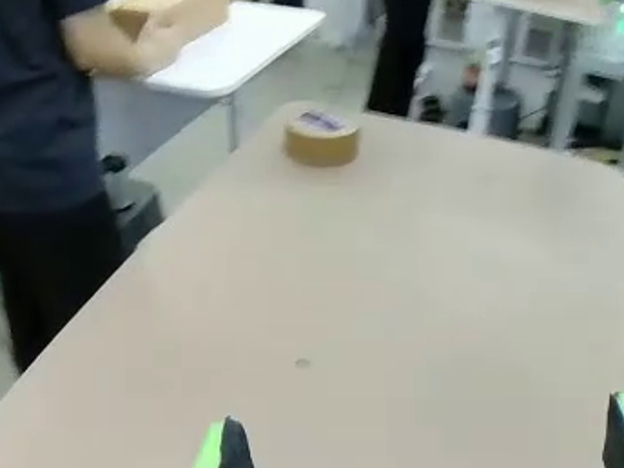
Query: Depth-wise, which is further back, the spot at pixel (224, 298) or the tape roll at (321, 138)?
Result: the tape roll at (321, 138)
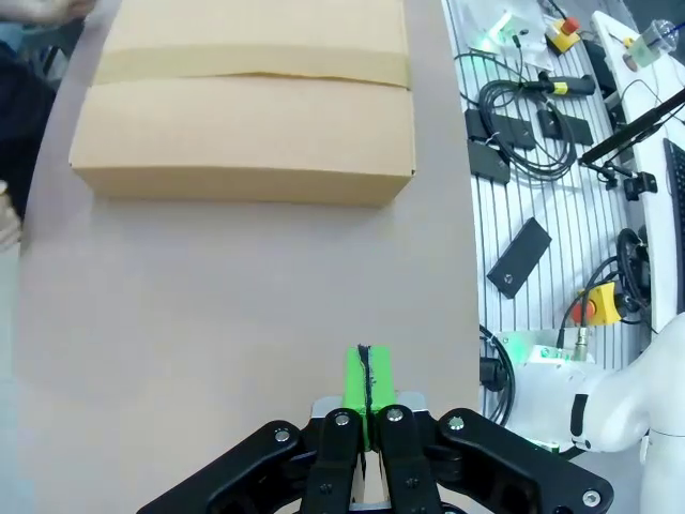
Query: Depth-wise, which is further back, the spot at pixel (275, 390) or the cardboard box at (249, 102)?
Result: the spot at pixel (275, 390)
